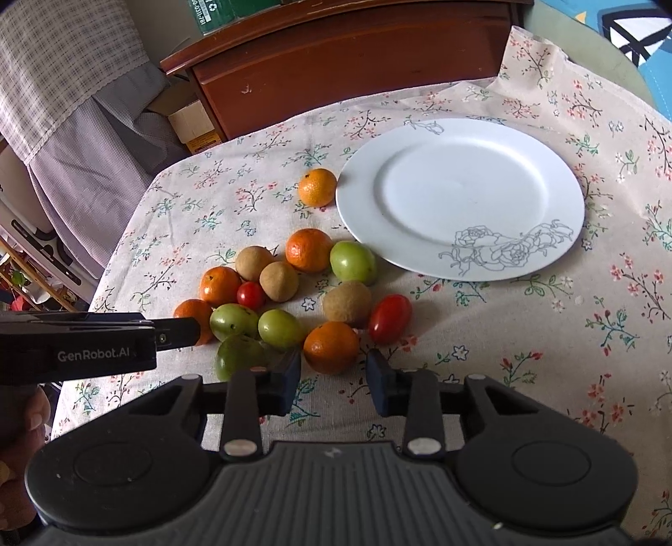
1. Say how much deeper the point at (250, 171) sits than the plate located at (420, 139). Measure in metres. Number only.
0.068
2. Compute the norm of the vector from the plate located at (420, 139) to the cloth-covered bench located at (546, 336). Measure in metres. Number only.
0.215
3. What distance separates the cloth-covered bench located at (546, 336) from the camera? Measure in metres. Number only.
0.145
